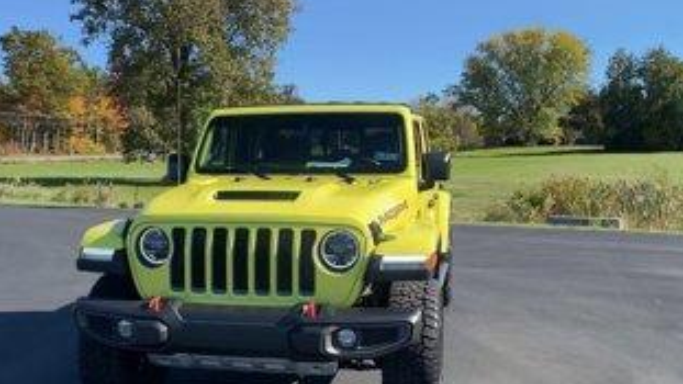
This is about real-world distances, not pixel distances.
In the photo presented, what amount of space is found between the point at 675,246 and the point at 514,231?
345 centimetres

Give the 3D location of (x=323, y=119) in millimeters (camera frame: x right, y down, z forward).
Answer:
(-129, -507, 6905)

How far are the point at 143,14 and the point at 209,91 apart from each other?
12.4 feet

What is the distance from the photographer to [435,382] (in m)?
5.17

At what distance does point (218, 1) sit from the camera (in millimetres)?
36687

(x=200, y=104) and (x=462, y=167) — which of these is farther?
(x=462, y=167)

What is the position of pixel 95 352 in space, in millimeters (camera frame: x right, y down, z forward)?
(-1420, 923, 5472)

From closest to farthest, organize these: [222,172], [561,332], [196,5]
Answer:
[222,172], [561,332], [196,5]

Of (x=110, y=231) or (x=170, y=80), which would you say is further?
(x=170, y=80)

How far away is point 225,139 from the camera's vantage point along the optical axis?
23.0 ft

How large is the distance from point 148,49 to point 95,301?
112 feet

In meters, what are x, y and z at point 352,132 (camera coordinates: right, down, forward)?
(0.07, -0.41, 6.86)

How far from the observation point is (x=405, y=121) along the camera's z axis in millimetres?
6937

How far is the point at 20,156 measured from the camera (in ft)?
250

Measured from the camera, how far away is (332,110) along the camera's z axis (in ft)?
22.6

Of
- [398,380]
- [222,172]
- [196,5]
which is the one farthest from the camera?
[196,5]

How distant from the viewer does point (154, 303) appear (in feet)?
16.6

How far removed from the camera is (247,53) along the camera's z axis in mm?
39092

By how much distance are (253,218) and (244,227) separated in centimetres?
7

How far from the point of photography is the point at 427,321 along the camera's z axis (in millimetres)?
5076

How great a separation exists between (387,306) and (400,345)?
1.43 feet

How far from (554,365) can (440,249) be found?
1.47 meters

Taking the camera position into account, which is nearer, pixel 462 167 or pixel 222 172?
pixel 222 172
